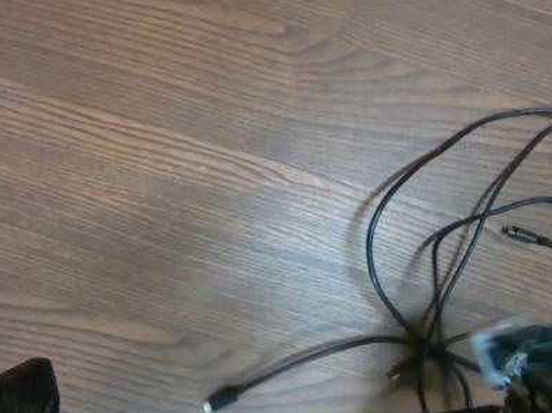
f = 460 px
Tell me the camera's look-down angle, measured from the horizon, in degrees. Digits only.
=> 82
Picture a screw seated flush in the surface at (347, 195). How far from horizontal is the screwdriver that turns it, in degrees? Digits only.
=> 90
